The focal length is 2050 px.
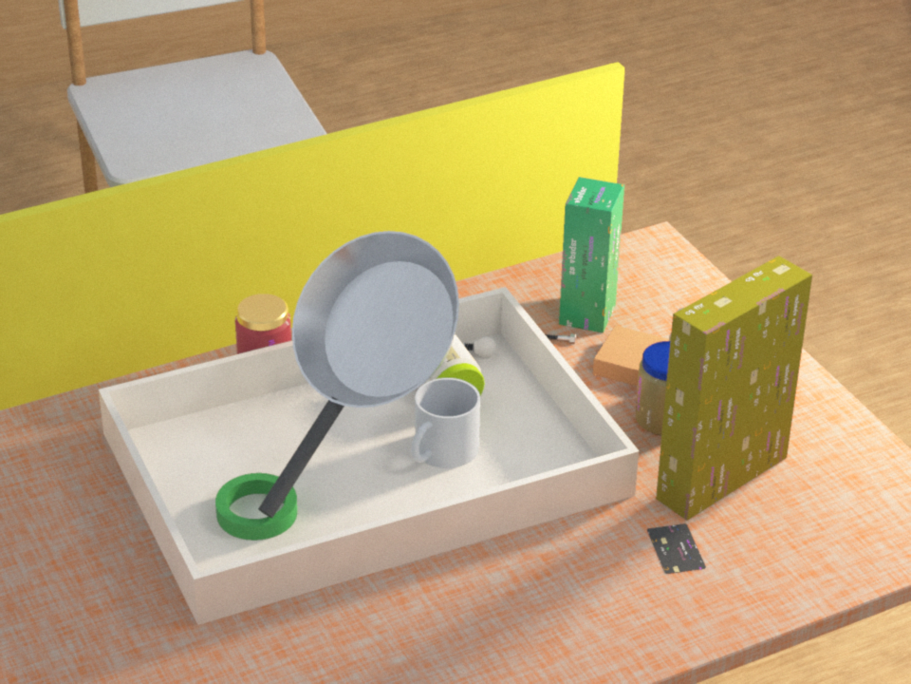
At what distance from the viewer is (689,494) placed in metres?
2.622

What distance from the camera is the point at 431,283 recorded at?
105.24 inches

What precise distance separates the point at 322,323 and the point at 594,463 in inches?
16.05

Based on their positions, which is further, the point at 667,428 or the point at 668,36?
the point at 668,36

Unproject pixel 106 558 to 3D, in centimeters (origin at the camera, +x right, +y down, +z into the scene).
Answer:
(-43.8, 27.1, 258.0)

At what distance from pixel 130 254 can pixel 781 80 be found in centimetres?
256.7

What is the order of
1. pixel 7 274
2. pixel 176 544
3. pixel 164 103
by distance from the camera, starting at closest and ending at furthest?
pixel 176 544, pixel 7 274, pixel 164 103

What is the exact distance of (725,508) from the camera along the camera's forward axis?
8.757 ft

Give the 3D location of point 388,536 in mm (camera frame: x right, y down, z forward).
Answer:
(-83, 240, 2539)

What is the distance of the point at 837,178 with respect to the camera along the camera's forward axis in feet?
15.663

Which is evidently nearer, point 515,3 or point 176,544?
point 176,544

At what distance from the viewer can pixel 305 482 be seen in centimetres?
269.7

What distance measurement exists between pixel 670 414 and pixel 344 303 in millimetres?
460

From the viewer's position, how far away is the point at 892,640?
140.22 inches

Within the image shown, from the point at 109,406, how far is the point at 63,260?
324 millimetres

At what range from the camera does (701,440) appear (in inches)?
101.52

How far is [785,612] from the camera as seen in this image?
251.6 cm
